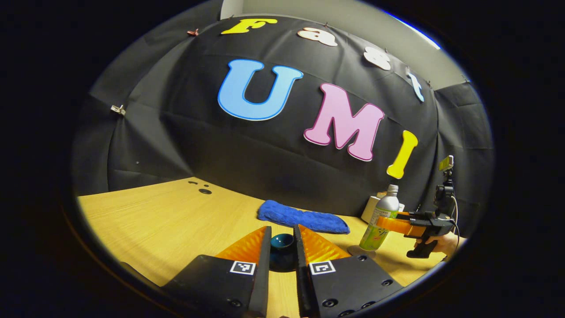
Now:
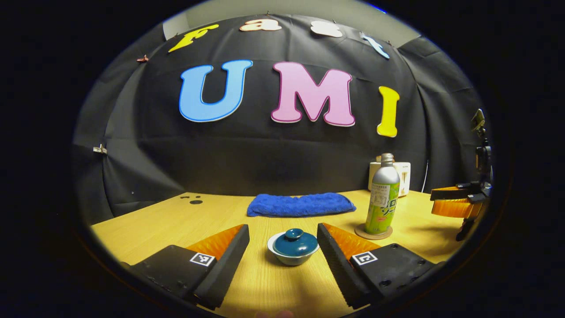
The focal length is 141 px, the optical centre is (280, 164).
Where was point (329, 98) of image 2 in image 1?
[359, 131]
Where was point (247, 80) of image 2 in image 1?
[293, 91]
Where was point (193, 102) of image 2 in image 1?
[234, 95]
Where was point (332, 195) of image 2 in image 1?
[332, 216]
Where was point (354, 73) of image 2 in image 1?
[387, 111]
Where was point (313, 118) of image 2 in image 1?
[339, 146]
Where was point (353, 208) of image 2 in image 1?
[348, 231]
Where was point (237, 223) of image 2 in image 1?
[249, 224]
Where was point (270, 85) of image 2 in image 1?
[311, 102]
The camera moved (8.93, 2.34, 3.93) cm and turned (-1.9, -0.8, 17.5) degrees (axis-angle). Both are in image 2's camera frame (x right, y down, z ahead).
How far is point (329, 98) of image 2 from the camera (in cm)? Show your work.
Same point in image 1: (359, 131)
Lens distortion: too large to triangulate
Estimated depth: about 50.2 cm
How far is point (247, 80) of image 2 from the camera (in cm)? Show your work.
Same point in image 1: (293, 91)
Lens distortion: too large to triangulate
Estimated depth: about 48.4 cm
